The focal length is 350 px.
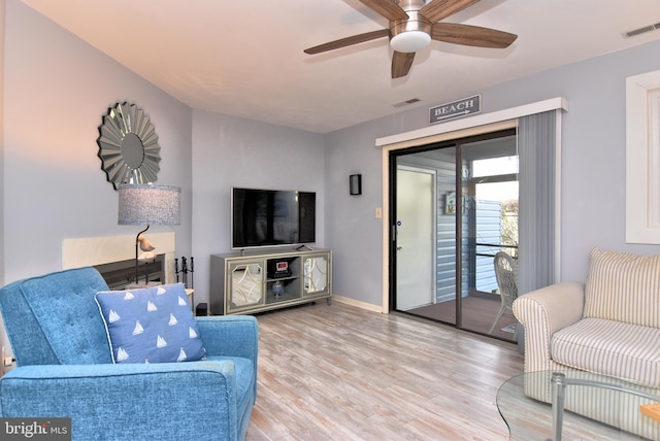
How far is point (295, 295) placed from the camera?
14.1 feet

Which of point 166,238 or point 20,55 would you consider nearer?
point 20,55

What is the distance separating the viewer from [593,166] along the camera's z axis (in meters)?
2.65

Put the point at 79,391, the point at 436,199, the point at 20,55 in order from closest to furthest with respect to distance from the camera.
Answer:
1. the point at 79,391
2. the point at 20,55
3. the point at 436,199

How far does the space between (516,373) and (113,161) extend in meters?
3.37

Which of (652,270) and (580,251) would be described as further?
(580,251)

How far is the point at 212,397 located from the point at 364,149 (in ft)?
12.2

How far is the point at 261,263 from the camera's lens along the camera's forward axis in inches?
157

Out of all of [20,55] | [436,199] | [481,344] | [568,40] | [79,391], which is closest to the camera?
[79,391]

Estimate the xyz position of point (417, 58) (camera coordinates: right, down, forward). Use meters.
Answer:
(0.66, -1.24, 2.65)

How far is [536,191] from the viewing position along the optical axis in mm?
2871

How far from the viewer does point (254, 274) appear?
3.92 meters

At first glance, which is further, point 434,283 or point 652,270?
point 434,283

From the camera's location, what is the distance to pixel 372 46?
2.47m

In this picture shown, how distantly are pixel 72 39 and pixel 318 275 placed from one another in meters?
3.26

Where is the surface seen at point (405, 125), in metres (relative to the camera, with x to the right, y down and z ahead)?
(0.86, -1.08, 3.96)

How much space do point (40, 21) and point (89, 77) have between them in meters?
0.41

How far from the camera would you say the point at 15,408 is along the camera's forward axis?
3.58 feet

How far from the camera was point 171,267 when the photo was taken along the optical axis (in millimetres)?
3400

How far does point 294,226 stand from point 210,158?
1291mm

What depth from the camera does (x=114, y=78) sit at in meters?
2.70

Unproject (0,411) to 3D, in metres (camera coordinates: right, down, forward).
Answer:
(-1.03, 0.60, 1.09)

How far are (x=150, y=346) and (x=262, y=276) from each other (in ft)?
8.21
